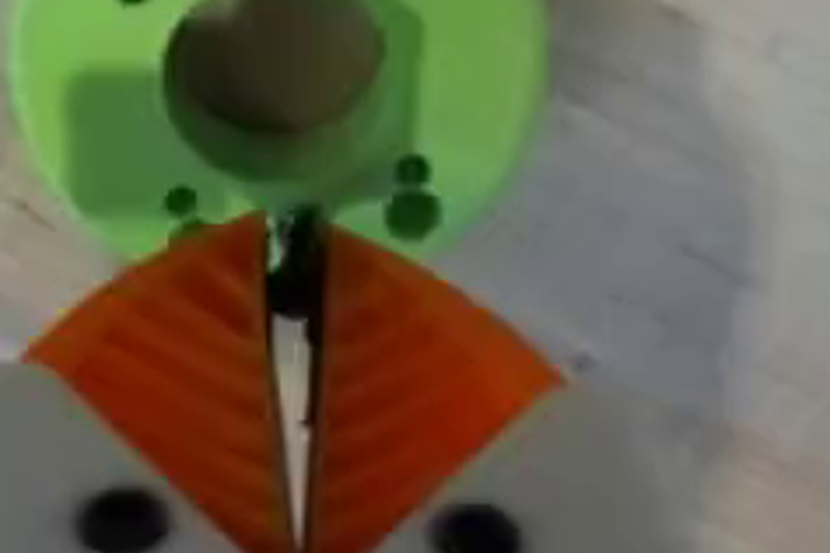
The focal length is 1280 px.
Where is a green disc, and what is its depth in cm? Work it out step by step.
Location: (278, 29)
Edges: (15, 26), (543, 20)
Size in the image = √((543 - 15)² + (26 - 20)²) = 528 px
True size ≈ 8.5 cm
Depth = focal length · true size / size in the image = 1280 · 8.5 / 528 = 20.6 cm
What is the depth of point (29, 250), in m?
0.249
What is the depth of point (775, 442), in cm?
27.2
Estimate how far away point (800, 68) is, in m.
0.230
